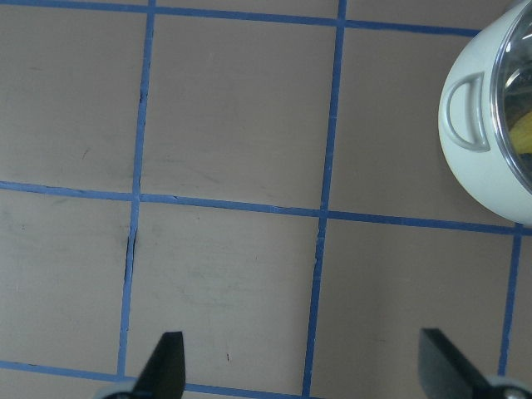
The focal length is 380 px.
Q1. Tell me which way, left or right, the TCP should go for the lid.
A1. right

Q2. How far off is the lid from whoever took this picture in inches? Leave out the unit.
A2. 15.4

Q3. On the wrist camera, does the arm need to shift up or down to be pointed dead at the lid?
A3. up

